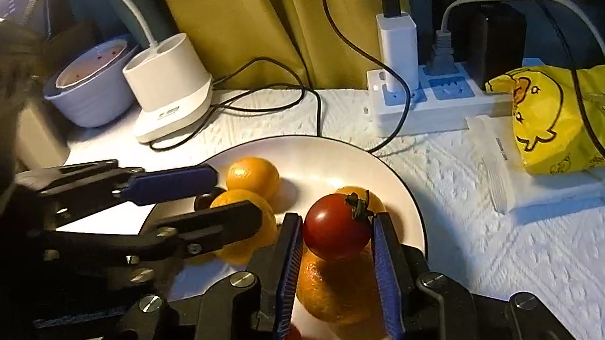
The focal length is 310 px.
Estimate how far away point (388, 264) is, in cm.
8.9
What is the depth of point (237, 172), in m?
0.20
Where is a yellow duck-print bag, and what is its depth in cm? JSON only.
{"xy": [577, 118], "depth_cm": 14.1}
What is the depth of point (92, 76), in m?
0.27
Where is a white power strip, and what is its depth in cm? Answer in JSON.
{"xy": [420, 108], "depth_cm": 23.5}
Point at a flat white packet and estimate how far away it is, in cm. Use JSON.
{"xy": [550, 186], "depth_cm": 16.0}
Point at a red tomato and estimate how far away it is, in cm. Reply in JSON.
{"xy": [337, 225], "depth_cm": 11.2}
